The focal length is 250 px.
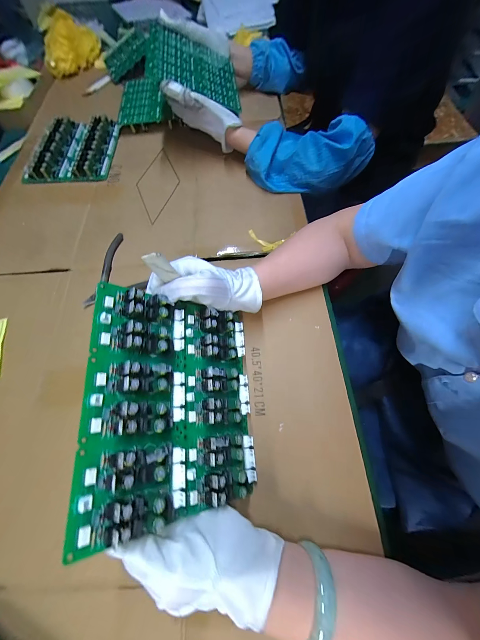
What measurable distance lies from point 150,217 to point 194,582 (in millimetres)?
499

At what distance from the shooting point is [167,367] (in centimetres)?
23.2

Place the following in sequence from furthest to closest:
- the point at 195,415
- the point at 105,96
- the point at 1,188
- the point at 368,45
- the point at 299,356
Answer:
the point at 105,96, the point at 1,188, the point at 368,45, the point at 299,356, the point at 195,415

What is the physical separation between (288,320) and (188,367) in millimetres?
166

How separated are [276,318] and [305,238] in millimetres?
120

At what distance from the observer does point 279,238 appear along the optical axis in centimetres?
42.9

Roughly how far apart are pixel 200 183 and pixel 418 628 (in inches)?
24.96

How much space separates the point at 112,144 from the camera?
21.73 inches

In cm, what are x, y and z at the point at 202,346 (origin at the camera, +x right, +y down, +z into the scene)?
(-4.4, 3.1, 28.9)

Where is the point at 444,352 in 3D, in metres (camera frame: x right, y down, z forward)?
(0.198, 0.031, 0.241)

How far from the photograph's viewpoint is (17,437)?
323 millimetres

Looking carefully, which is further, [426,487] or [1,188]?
[1,188]

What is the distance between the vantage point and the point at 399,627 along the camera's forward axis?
19.7cm

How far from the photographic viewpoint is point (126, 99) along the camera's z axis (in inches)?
23.75

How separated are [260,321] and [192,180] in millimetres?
342

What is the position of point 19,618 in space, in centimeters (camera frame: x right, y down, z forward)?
(-21.4, 28.8, 24.0)

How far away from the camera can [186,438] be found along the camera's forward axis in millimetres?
247

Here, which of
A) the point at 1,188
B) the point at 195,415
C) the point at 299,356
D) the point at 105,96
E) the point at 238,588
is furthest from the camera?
the point at 105,96

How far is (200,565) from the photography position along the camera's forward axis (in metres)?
0.183

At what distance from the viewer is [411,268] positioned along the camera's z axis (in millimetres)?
280

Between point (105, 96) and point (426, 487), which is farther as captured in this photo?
point (105, 96)

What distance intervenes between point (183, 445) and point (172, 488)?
3.5 centimetres

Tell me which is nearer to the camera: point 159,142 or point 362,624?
point 362,624
